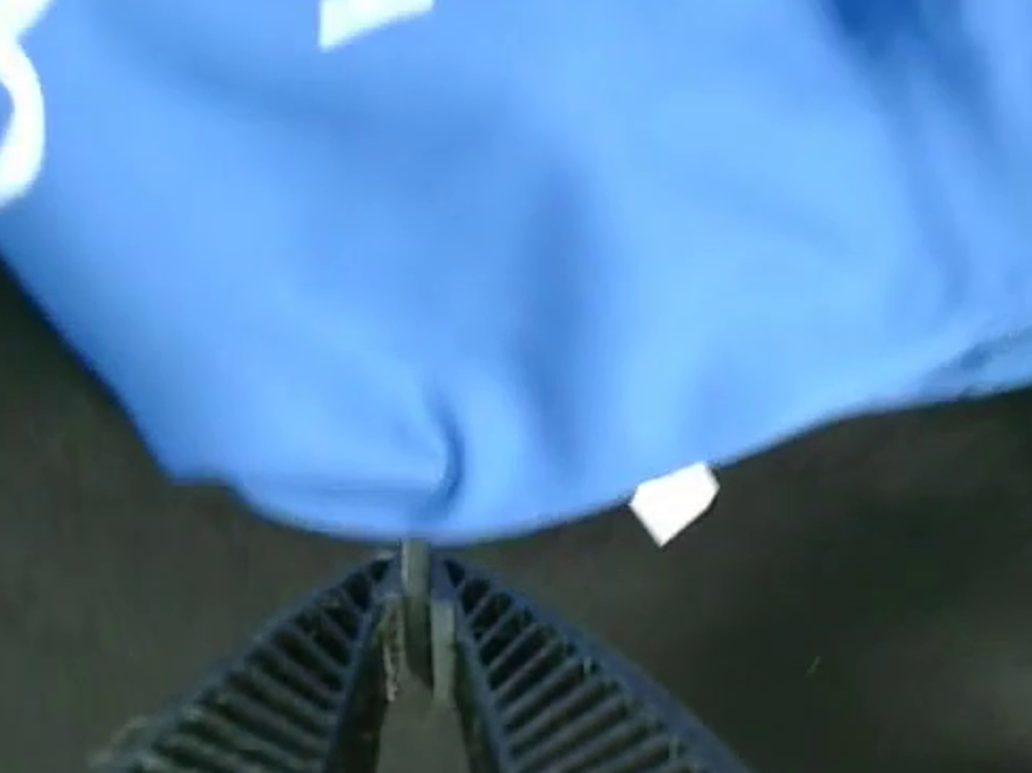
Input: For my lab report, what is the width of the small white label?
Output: 1.1 cm.
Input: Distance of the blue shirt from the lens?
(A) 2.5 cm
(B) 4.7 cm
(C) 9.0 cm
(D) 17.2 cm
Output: (D) 17.2 cm
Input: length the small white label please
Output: 1.7 cm.
